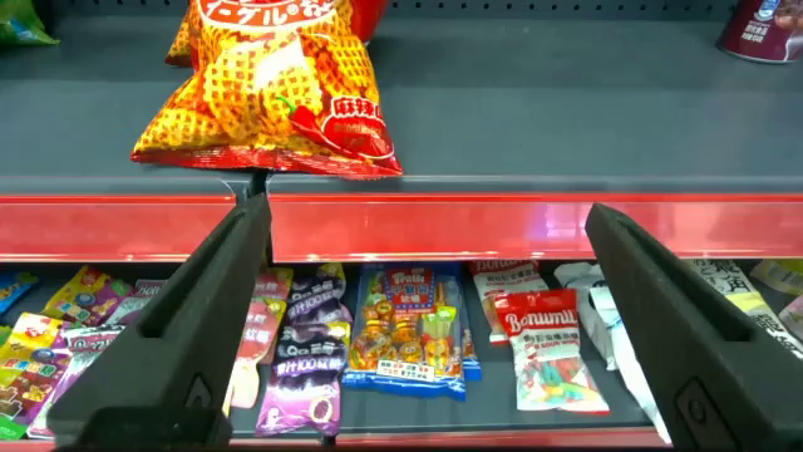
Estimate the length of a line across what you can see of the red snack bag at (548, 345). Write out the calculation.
Physical size: about 16.1 cm
Edges: (537, 292), (562, 408)
Size in pixels = sqrt((562 - 537)^2 + (408 - 292)^2) = 119 px
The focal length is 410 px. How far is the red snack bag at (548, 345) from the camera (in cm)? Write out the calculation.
Distance from the camera = focal length * physical size / size in pixels = 410 * 16.1 / 119 = 55.5 cm
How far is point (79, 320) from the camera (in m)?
0.61
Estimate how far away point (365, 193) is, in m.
0.23
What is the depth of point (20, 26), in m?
0.38
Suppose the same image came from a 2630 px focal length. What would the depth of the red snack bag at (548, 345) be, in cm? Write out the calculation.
Distance from the camera = focal length * physical size / size in pixels = 2630 * 16.1 / 119 = 355.8 cm
